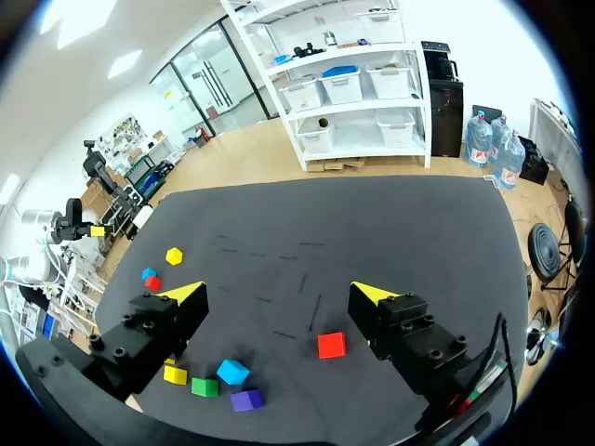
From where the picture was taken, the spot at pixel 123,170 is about 293.3 cm away.
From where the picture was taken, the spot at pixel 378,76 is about 94.2 cm away.
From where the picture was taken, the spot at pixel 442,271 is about 21.3 cm away.
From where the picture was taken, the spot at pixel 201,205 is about 58.7 cm away.
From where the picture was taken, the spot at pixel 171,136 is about 384.5 cm away.
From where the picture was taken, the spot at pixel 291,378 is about 19.7 cm away.
